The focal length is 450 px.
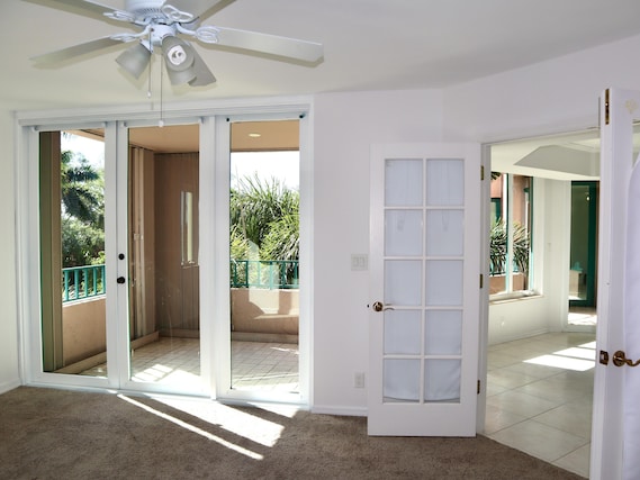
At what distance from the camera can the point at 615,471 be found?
1910 millimetres

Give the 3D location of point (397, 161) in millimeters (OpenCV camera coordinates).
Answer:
(542, -549, 3112)

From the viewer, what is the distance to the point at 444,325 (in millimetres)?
3140

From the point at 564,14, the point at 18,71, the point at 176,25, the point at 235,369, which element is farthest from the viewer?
the point at 235,369

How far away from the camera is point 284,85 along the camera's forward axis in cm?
328

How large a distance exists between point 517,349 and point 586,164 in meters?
2.66

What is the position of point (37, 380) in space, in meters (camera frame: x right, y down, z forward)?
(-2.59, 1.29, 4.20)

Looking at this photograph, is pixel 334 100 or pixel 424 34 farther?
pixel 334 100

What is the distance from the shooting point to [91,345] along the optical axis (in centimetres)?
414

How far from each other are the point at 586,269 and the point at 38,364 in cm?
805

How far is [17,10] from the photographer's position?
2174 mm

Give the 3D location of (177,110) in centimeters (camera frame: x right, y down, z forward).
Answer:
(-117, -106, 373)

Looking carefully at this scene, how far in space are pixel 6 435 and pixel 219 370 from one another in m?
1.50

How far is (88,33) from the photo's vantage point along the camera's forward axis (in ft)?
8.04

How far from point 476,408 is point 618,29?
2.46 meters

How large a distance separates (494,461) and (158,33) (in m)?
2.94

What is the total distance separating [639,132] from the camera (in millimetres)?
2438

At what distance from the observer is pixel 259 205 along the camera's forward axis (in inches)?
147

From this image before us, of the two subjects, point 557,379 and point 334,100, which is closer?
point 334,100

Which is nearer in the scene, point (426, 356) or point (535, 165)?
point (426, 356)

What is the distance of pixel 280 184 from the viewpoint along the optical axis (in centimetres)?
371

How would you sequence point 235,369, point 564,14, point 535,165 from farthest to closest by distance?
1. point 535,165
2. point 235,369
3. point 564,14

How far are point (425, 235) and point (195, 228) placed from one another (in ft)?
6.38
